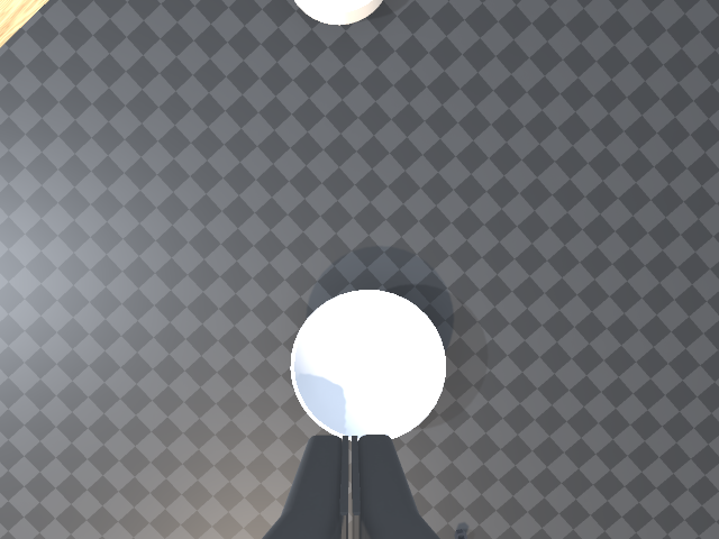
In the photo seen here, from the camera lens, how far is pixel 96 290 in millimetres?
345

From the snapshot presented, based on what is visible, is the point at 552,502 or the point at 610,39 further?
the point at 552,502

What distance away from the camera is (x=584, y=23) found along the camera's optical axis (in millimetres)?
332

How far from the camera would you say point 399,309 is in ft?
1.085

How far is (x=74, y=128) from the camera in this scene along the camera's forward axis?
1.108 ft

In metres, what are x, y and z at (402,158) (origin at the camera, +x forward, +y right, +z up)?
(0.339, 0.037, 0.095)

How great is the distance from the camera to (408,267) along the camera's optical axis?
344 mm

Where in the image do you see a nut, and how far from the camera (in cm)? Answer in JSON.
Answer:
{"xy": [461, 532], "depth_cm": 35.2}

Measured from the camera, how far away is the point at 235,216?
1.121 feet

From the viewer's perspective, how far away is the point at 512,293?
34.5 cm

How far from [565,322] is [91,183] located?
43.0cm

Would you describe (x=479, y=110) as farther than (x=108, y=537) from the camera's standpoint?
No

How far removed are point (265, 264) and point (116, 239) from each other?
13.2 cm

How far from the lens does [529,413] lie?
351 millimetres

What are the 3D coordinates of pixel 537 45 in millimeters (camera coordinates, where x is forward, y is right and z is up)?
(333, 151, 189)

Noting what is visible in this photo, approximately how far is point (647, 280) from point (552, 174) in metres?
0.125

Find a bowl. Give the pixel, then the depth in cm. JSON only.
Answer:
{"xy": [367, 365], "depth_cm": 34.5}

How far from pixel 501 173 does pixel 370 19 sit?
0.561ft
